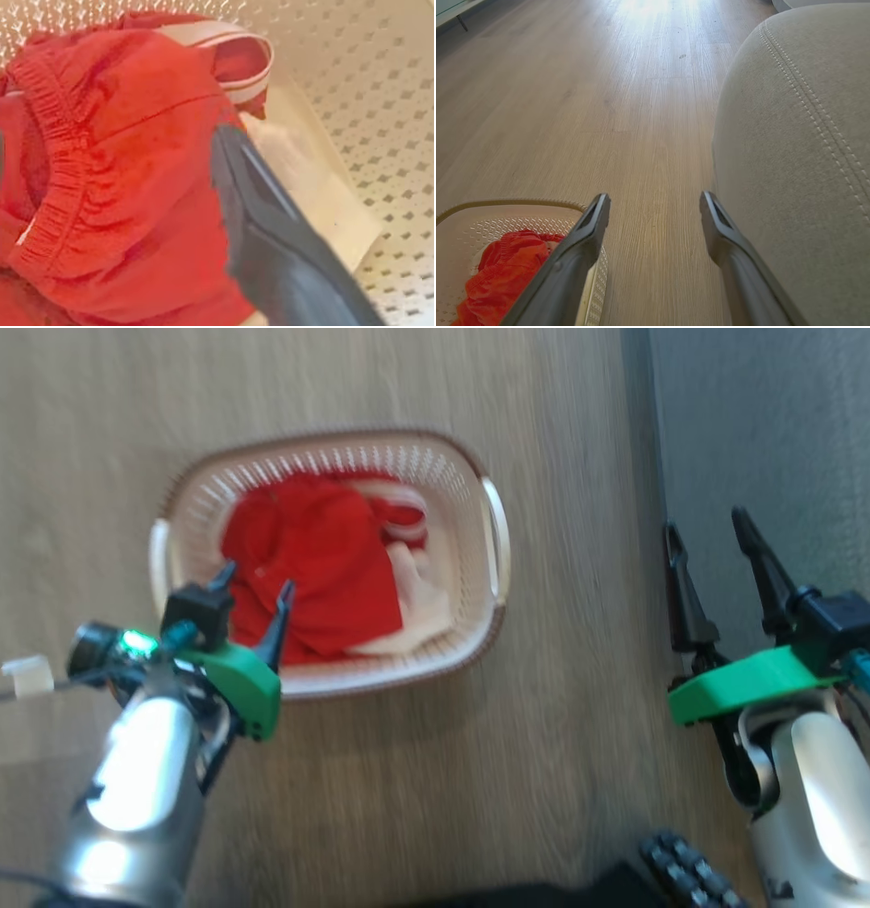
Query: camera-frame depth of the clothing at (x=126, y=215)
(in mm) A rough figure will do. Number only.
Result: 260
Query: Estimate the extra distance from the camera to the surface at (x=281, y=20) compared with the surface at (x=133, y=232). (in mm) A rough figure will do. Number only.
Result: 75
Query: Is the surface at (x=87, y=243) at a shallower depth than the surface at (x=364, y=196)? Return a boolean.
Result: True
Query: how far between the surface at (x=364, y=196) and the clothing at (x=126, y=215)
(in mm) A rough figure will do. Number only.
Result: 164
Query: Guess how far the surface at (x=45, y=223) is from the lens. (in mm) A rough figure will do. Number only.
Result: 254
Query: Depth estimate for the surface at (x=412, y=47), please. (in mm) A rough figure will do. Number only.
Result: 293
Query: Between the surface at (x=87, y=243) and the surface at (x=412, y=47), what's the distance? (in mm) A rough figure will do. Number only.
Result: 193
